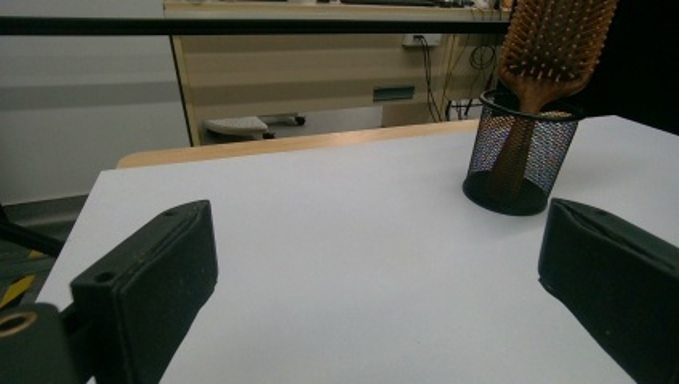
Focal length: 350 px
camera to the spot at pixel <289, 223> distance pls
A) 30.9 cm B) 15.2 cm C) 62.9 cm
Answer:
A) 30.9 cm
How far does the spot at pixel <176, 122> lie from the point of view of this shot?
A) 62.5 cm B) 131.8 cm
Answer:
B) 131.8 cm
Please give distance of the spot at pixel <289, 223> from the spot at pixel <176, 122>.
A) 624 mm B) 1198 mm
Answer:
B) 1198 mm
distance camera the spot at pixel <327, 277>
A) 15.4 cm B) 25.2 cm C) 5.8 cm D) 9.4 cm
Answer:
B) 25.2 cm
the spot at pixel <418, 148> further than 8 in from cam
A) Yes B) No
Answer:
A) Yes
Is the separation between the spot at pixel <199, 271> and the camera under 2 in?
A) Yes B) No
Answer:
B) No
